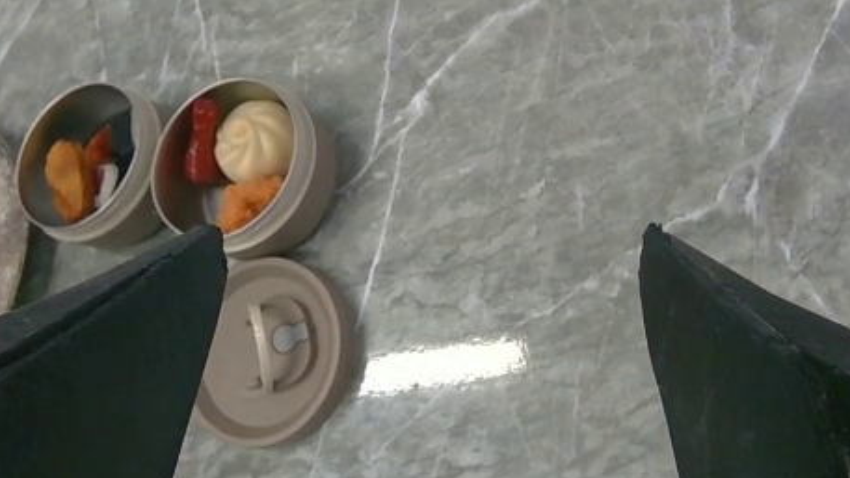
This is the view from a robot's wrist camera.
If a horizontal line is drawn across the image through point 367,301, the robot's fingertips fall above it.
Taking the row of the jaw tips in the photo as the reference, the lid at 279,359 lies below it.
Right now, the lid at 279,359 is 0.33 meters from the gripper tips.
